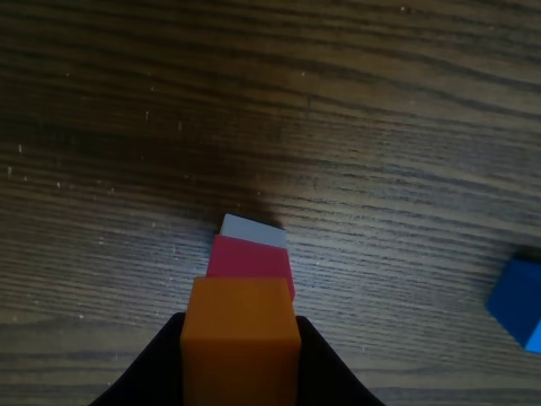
The spot at (x=316, y=34) closer than the spot at (x=251, y=319)? (Y/N)

N

Tell me how far into the scene the spot at (x=237, y=232) sits, measured from the camera.

about 0.140 m

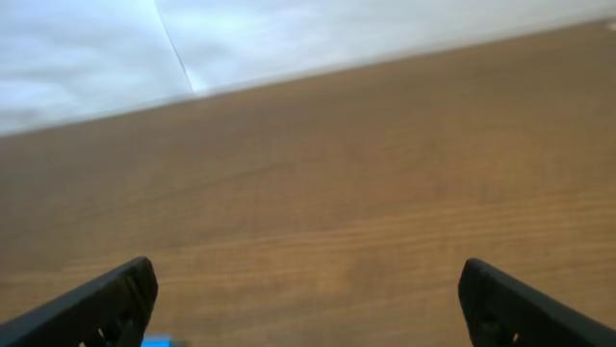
The spot at (x=574, y=91) closer than the spot at (x=396, y=228)? (Y/N)

N

Tell me how far into the scene the spot at (x=166, y=115) sits, measured from the camera.

about 0.596 m

